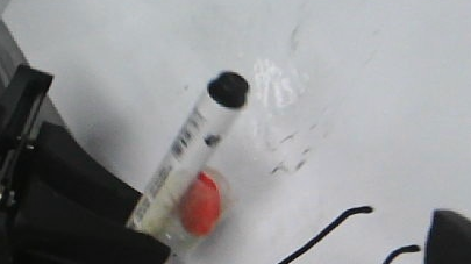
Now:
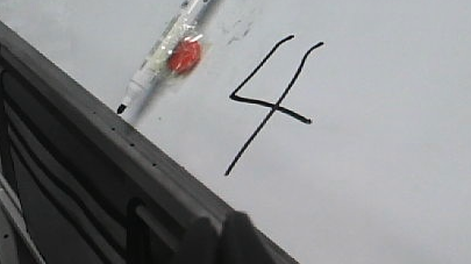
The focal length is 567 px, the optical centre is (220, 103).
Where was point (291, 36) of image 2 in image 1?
[367, 208]
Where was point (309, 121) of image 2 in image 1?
out of view
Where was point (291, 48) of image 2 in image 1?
[365, 230]
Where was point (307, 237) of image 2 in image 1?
out of view
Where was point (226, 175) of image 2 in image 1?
out of view
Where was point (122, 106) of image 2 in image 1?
hidden
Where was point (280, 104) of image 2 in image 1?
out of view
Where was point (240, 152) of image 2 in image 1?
out of view
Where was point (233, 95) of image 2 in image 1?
out of view
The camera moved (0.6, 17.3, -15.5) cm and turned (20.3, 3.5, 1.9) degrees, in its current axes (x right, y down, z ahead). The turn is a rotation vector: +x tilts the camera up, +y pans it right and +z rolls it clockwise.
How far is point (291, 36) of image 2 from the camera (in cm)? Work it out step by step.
In image 1: (367, 208)
Lens distortion: small
With the camera's turn undone = (367, 208) rotated by (-20.3, -3.5, -1.9) degrees = (356, 432)
Shift in y = 432 - 36 = 396 px
Pixels from centre = 432 - 103 = 329 px
Depth = (focal length * move down - pixels from centre * move ahead) / shift = (567 * 17.3 - 329 * (-15.5)) / 396 = (9809.1 - (-5099.5)) / 396 = 14908.6 / 396 = 37.6 cm
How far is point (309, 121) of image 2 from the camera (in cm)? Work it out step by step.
In image 1: out of view, so can't triangulate
Estimated depth ~ 33.5 cm
